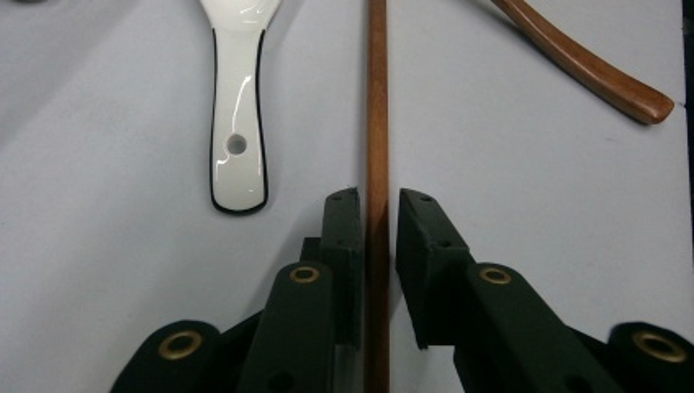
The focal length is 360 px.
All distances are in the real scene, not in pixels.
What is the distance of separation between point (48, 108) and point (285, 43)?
3.44 inches

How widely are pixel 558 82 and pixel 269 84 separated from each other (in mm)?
120

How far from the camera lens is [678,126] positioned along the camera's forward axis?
0.14 meters

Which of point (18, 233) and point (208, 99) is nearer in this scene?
point (18, 233)

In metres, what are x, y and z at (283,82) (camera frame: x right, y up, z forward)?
(-0.024, 0.043, 0.136)

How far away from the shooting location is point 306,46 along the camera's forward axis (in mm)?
144

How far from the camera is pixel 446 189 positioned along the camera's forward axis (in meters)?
0.12

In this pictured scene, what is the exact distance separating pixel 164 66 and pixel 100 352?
99 millimetres

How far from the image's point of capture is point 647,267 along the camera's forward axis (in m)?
0.12

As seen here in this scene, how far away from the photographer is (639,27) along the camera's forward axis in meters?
0.17

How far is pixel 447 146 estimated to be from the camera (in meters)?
0.13

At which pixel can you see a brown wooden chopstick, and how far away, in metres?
(377,99), 0.130 metres

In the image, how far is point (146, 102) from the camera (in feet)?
0.41

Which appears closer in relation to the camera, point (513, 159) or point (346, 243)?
point (346, 243)

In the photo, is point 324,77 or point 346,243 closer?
point 346,243

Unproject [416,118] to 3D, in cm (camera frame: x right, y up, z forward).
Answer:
(2.6, 2.9, 13.5)

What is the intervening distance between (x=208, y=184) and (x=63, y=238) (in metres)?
0.04

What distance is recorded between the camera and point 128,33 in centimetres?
13.8
